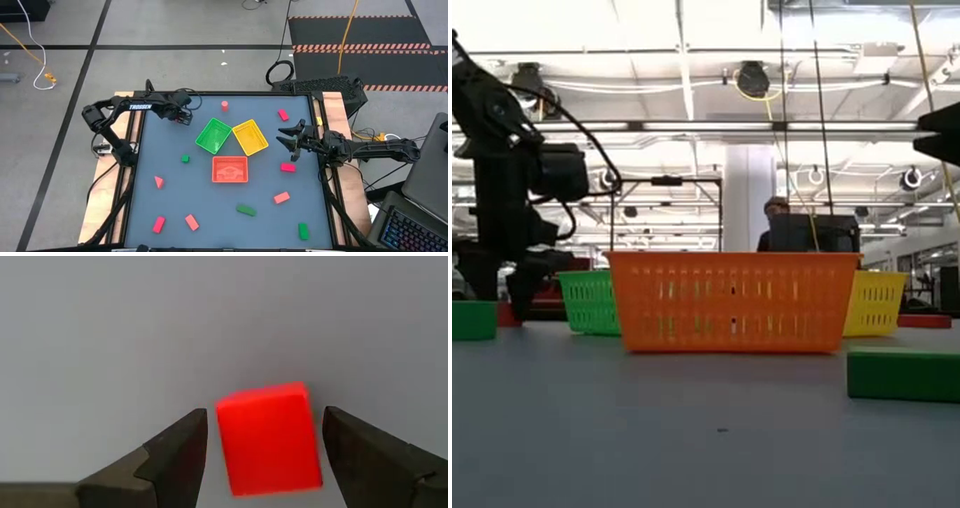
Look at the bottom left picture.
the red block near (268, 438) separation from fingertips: 0.8 inches
